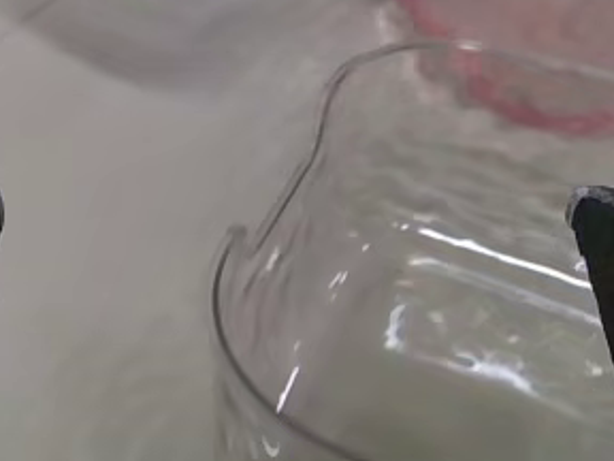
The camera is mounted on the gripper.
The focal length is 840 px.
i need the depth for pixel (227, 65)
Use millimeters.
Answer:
approx. 359 millimeters
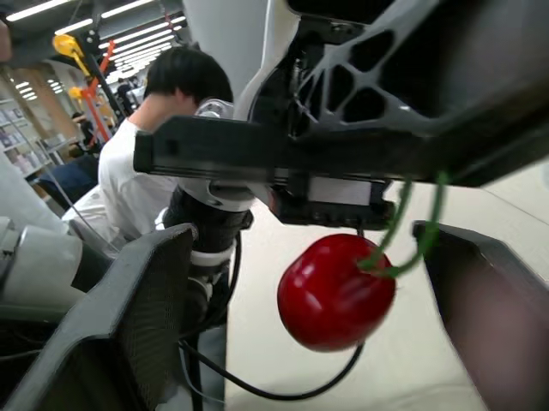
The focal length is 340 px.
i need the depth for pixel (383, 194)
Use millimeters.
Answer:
approx. 104 millimeters
